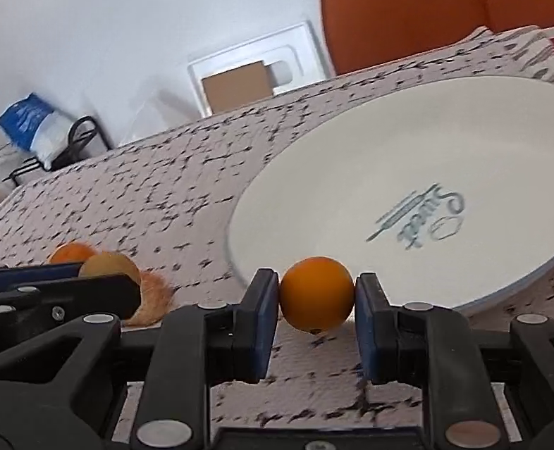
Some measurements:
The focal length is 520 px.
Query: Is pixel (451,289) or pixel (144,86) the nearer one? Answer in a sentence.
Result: The closer one is pixel (451,289).
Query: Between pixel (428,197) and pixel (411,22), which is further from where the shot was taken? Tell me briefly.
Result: Looks like pixel (411,22).
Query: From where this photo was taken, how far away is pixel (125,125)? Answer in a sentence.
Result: The camera is 201.2 cm from pixel (125,125).
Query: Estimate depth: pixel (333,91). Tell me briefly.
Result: Maybe 48.5 cm.
